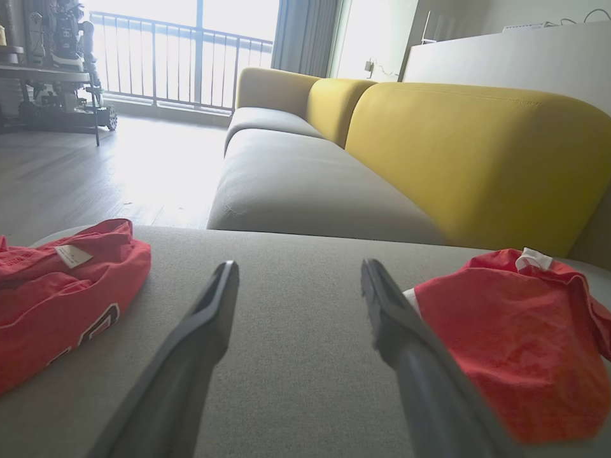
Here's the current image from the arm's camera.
what's the real distance the yellow backrest at (482,152) to the garment at (501,331)
Roughly is fine.
=> Close to 548 mm.
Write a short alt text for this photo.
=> A robot gripper's view of red fabric items on a grey seat in a bright room.
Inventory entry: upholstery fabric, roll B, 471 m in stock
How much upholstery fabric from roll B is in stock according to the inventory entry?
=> The entry lists 471 m in stock.
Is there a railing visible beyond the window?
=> Yes, there is.
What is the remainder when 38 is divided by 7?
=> 3
Is pixel (226,234) located more distant from the camera compared to pixel (391,112)? Return a boolean.
=> False
How big is the depth gap between the yellow backrest at (482,152) and the garment at (501,331)? Roughly is fine.
=> Roughly 423 mm farther from the camera.
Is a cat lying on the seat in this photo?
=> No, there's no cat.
What's the depth to pixel (95,32)? Roughly is fine.
=> Depth: 2088 mm.
